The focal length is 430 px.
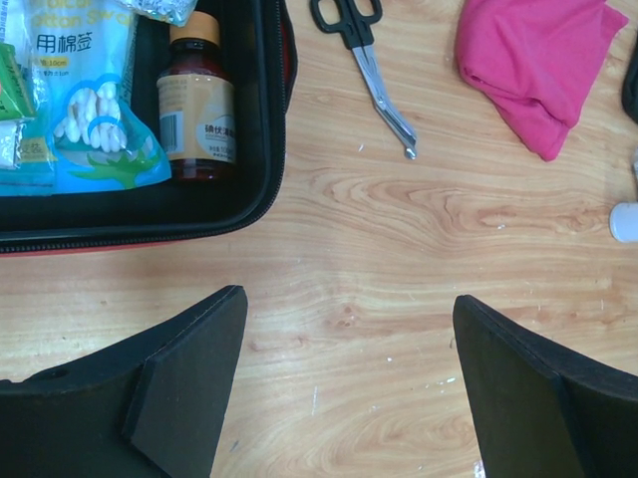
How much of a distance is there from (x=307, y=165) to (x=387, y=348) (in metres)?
0.160

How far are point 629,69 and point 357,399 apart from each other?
0.492 metres

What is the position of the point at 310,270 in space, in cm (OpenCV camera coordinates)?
(-0.6, 2.4, 32.4)

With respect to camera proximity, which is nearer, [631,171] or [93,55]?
[93,55]

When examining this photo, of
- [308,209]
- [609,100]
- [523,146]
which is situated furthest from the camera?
[609,100]

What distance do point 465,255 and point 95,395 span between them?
36.0 centimetres

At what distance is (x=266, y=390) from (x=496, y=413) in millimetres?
235

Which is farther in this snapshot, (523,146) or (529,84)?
(523,146)

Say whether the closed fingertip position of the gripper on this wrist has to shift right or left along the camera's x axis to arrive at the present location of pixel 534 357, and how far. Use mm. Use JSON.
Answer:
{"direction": "right", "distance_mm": 34}

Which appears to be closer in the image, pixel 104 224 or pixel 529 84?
pixel 104 224

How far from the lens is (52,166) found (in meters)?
0.236

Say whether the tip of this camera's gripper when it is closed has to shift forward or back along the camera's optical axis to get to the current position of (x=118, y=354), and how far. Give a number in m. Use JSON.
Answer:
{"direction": "back", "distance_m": 0.060}

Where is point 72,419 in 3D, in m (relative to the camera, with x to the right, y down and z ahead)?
(-0.033, 0.025, 0.060)

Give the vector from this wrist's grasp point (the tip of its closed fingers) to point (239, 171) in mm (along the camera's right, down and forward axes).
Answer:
(-56, -59, 107)

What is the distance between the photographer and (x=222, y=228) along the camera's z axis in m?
0.215

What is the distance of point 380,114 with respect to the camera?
13.74 inches

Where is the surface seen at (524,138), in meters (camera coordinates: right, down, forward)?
(0.202, -0.098, 0.407)

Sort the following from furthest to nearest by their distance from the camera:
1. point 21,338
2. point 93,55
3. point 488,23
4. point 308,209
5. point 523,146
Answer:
point 523,146, point 488,23, point 308,209, point 21,338, point 93,55

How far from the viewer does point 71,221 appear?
0.248 meters

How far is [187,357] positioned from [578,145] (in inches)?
19.14

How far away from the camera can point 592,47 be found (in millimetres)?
422

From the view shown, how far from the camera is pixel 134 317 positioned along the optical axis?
10.93 inches

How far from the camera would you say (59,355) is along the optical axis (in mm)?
262

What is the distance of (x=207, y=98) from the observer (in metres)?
0.246

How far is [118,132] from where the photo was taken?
237 mm

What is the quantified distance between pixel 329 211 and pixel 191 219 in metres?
0.113

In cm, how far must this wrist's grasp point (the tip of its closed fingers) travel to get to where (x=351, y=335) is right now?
19.8
